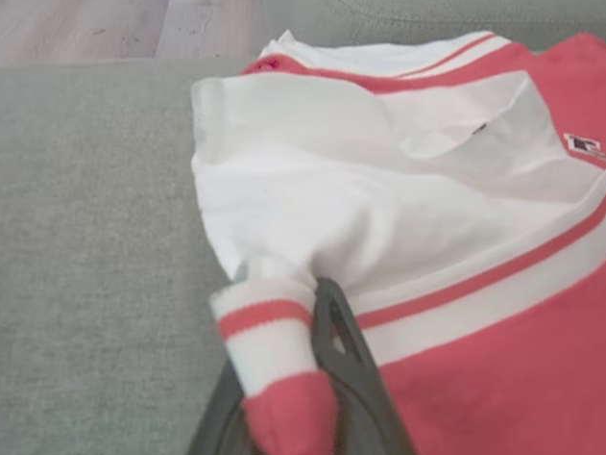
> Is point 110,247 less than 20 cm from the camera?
Yes
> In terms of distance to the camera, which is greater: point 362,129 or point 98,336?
Point 362,129
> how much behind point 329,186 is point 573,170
Around 2.8 cm
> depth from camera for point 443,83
Around 22.9 cm
